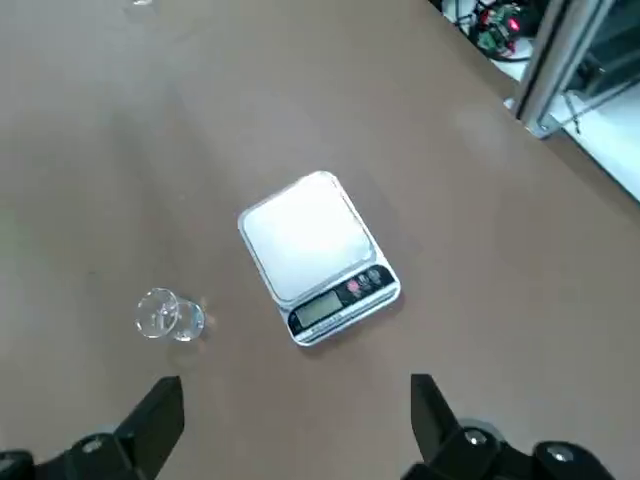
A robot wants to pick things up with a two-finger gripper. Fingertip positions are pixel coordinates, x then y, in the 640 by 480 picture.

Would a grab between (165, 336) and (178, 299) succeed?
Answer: No

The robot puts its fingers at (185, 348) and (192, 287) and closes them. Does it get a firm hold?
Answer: No

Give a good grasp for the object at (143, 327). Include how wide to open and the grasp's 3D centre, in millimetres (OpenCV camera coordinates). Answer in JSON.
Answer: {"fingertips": [[159, 348], [184, 288]], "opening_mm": 81, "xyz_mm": [-195, 100, 505]}

